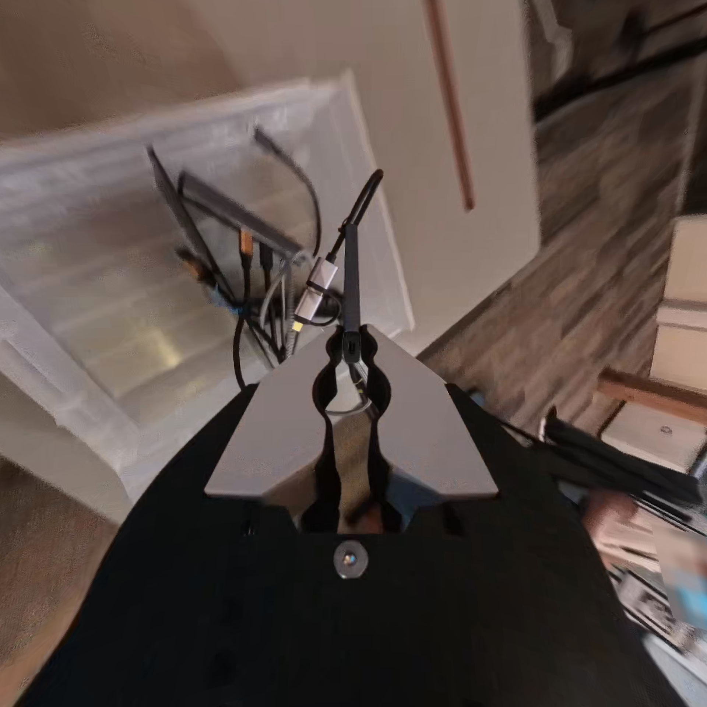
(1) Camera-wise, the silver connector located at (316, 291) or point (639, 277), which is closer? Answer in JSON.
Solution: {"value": "silver connector located at (316, 291)"}
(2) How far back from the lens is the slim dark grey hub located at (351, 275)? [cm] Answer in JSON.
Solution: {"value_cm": 15.2}
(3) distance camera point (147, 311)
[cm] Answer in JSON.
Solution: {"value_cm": 26.8}
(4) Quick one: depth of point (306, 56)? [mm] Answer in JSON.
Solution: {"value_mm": 281}
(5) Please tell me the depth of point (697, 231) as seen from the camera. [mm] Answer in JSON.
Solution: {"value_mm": 2741}
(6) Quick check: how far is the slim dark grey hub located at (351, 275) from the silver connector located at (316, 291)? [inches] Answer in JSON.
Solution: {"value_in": 1.6}
